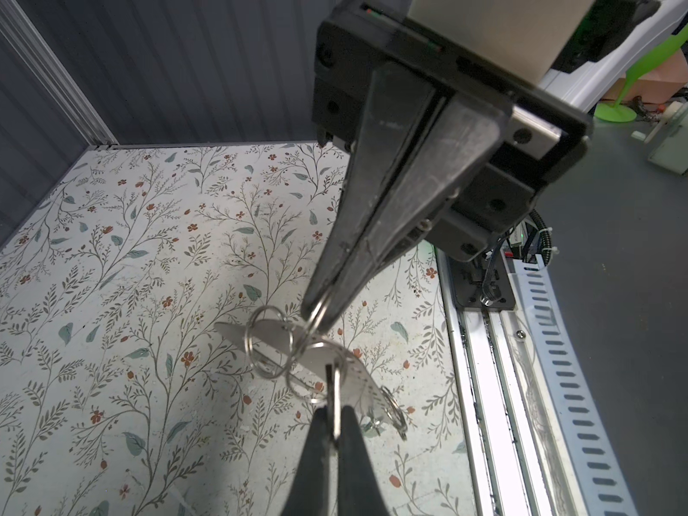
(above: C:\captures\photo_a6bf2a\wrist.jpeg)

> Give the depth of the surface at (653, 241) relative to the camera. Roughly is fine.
approximately 41 centimeters
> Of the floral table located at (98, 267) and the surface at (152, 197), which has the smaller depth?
the floral table located at (98, 267)
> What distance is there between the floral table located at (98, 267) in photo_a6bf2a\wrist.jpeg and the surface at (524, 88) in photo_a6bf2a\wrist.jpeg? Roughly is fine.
approximately 55 centimeters
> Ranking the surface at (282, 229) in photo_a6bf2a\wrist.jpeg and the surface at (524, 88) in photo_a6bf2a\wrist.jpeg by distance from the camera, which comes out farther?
the surface at (282, 229) in photo_a6bf2a\wrist.jpeg
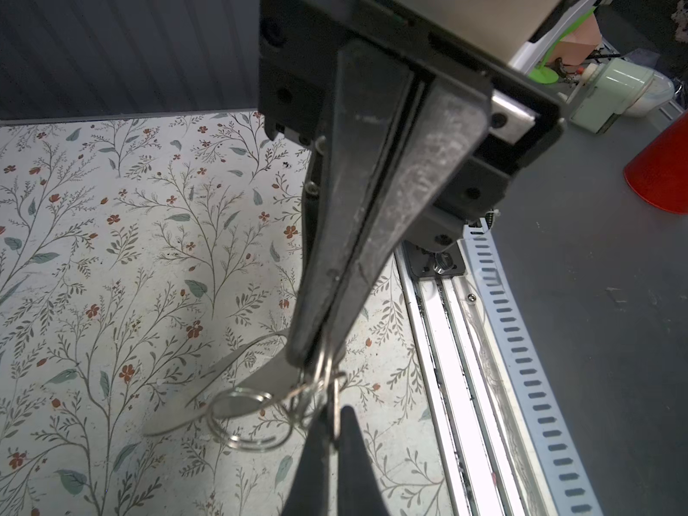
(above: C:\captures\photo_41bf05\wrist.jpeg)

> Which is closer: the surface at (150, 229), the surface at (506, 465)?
the surface at (506, 465)
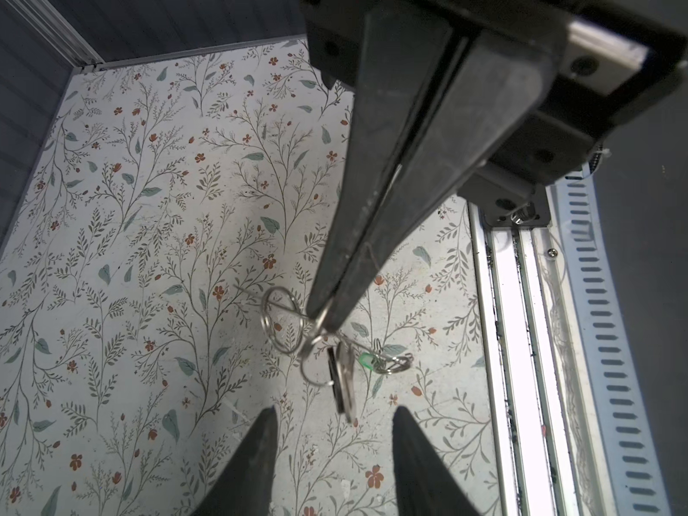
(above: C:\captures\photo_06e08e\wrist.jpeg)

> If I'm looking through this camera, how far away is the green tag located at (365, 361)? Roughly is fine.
approximately 32 centimeters
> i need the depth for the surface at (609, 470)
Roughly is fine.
approximately 27 centimeters
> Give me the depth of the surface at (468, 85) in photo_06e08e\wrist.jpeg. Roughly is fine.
approximately 7 centimeters
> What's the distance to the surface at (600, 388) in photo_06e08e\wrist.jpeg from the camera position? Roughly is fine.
approximately 29 centimeters
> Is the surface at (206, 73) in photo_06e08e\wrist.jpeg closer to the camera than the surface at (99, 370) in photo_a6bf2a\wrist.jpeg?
no
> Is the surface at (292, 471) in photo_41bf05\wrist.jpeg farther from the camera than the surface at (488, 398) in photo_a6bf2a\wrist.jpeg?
no
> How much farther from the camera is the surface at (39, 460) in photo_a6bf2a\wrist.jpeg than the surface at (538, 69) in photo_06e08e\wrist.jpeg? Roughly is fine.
22 centimeters
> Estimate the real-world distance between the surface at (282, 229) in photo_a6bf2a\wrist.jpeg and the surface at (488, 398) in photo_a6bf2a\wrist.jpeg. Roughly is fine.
approximately 34 centimeters
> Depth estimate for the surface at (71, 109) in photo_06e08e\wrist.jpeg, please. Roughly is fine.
approximately 52 centimeters
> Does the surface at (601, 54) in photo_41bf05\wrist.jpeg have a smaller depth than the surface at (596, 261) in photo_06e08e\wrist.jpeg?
no
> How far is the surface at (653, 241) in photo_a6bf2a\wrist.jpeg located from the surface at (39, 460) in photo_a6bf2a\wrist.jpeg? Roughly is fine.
approximately 78 centimeters
